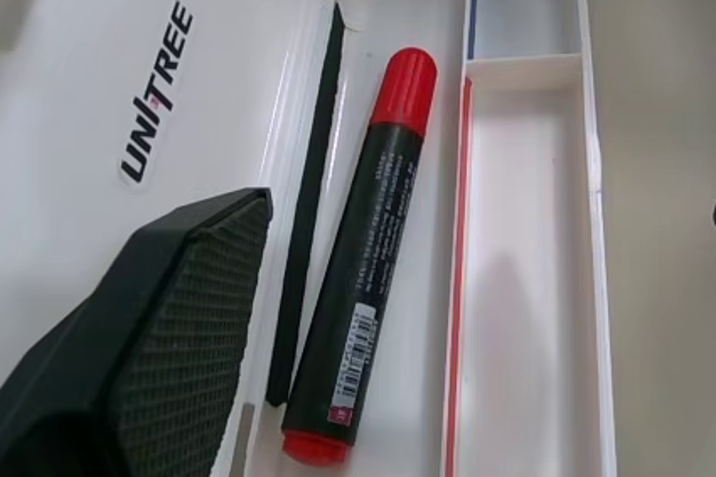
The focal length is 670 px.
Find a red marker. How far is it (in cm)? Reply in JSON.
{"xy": [320, 427], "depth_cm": 15.8}
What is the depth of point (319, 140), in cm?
20.9
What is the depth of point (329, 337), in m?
0.17
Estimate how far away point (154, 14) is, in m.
0.16
